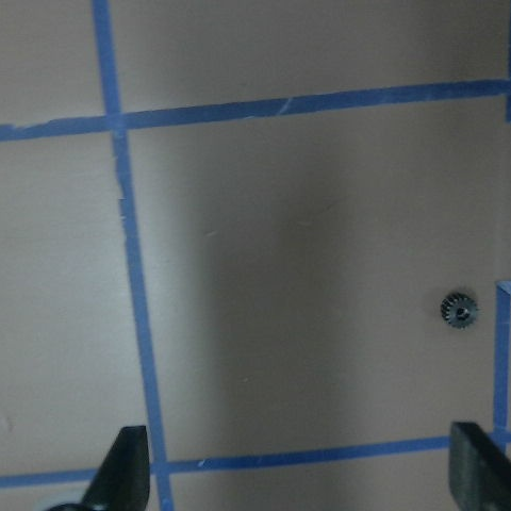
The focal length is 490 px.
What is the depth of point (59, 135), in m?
0.307
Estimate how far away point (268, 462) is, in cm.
35.8
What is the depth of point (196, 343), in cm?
33.8
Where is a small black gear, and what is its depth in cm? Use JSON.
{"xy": [459, 308], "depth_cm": 32.6}
